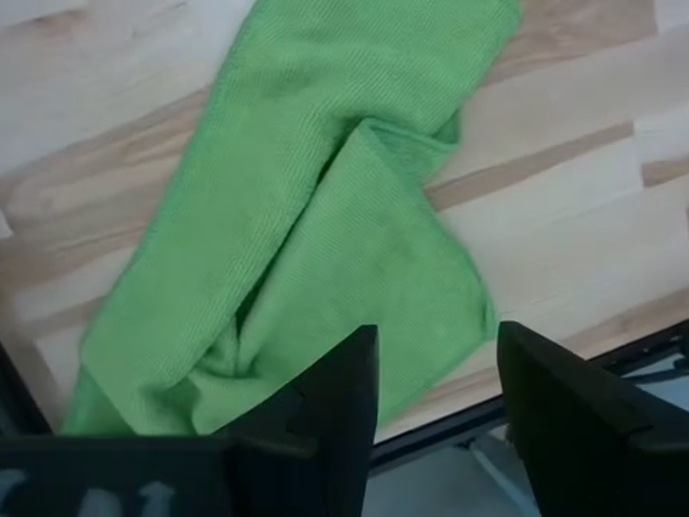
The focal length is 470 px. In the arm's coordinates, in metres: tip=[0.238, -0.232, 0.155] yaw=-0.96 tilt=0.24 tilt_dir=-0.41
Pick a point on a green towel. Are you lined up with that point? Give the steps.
Green towel: at (297, 249)
Going straight down, the gripper lands at: (358, 242)
Offset right in the picture ≈ -0.031 m
Offset up in the picture ≈ 0.000 m
Picture right, in the arm's axes = (cos(yaw), sin(yaw)) = (cos(-0.96), sin(-0.96)) = (0.574, -0.819)
Picture up, in the arm's axes = (-sin(yaw), cos(yaw)) = (0.819, 0.574)
Move = offset right × picture right + offset up × picture up = -0.031 × (0.574, -0.819) + 0.000 × (0.819, 0.574) = (-0.018, 0.025) m
Target = tip + move = (0.238, -0.232) + (-0.018, 0.025) = (0.220, -0.207) m
Distance to move = √((-0.018)² + 0.025²) = 0.031 m
Lined up (within 0.02 m)? 0.031 ≥ 0.02, so no
